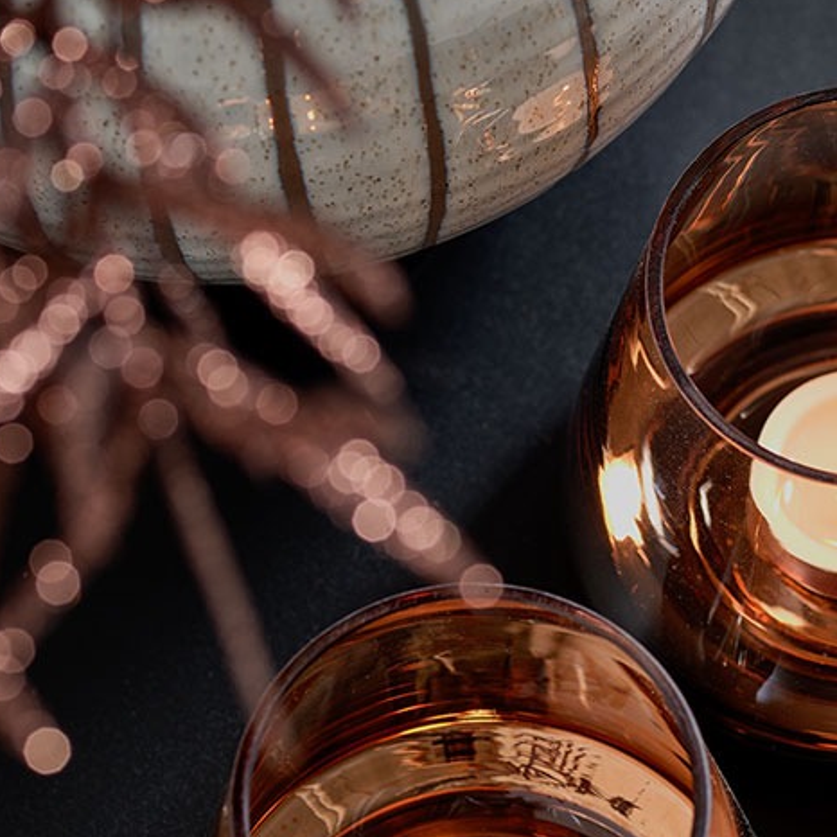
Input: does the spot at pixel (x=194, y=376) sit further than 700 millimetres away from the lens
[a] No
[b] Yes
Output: a
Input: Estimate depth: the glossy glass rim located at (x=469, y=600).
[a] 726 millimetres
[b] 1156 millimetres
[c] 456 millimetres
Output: c
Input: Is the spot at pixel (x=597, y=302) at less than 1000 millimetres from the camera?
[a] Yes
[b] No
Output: a
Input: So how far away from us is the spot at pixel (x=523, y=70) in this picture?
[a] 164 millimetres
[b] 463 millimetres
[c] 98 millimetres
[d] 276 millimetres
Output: b
